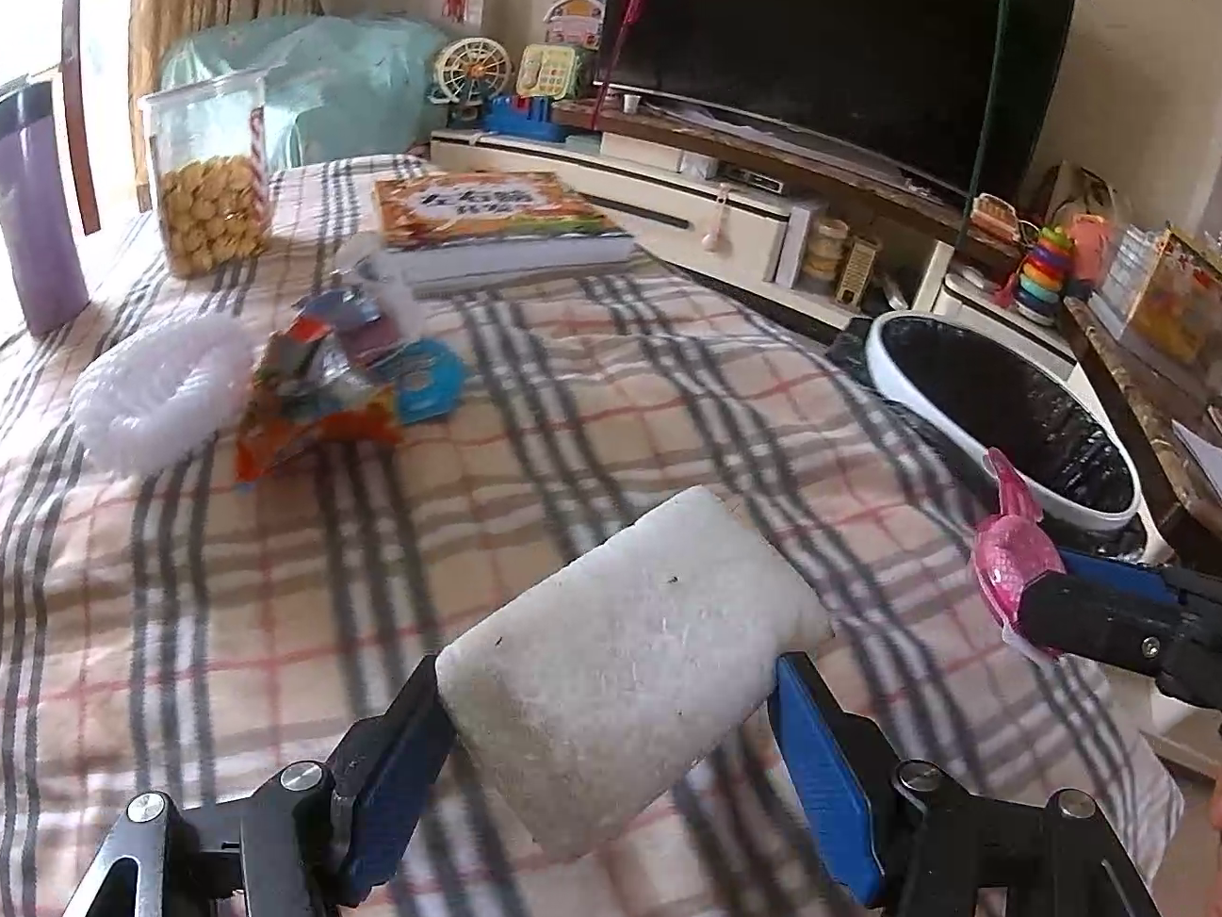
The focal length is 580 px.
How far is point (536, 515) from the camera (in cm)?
20.3
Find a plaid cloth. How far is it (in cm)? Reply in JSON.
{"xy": [167, 611], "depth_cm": 15.4}
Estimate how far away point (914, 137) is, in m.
1.062
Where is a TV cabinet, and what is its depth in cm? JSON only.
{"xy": [731, 206], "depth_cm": 126.8}
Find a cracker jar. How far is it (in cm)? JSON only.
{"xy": [210, 177], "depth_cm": 28.5}
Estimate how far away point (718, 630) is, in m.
0.115
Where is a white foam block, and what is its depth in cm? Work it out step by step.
Location: (627, 657)
Edge pixels: (561, 569), (703, 757)
Span in the image = √((703 − 561)² + (757 − 569)²) = 236 px
True span ≈ 4.7 cm
Distance from the camera = focal length × true span / span in the image = 580 × 4.7 / 236 = 11.6 cm
